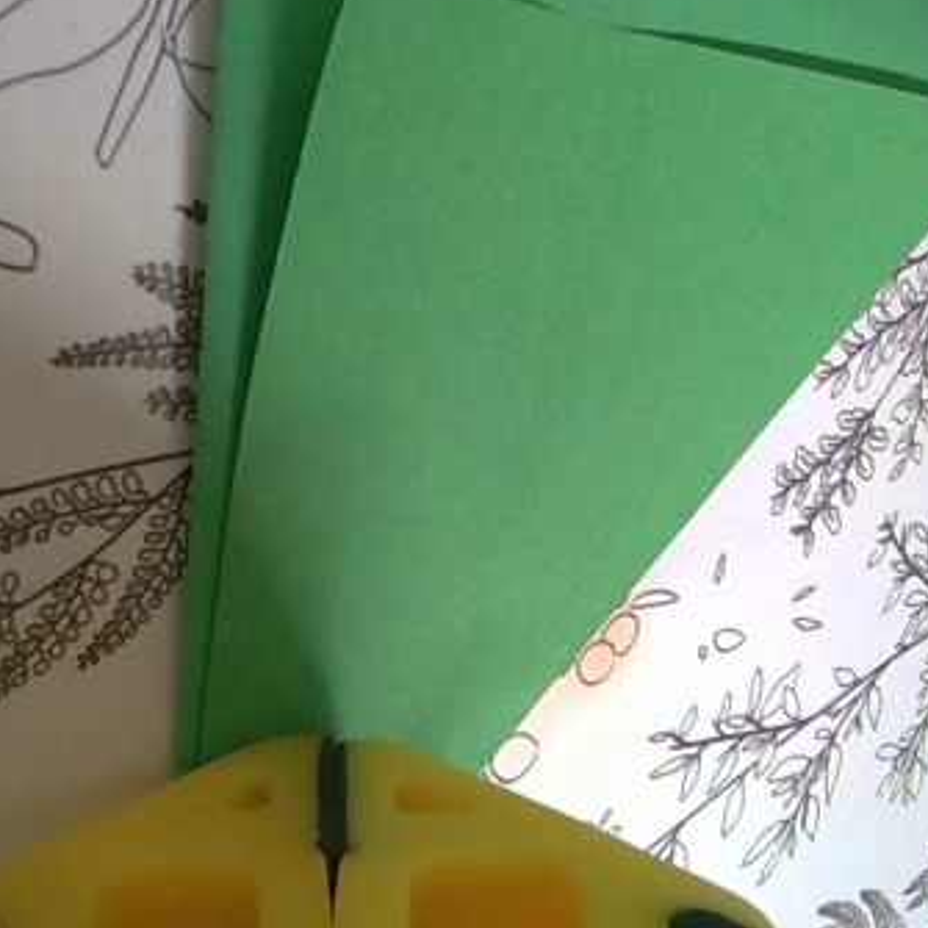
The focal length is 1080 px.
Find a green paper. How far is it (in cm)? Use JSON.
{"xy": [580, 245], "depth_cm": 9.3}
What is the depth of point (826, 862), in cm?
14.3
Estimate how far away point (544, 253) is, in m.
0.091
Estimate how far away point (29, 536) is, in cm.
7.6
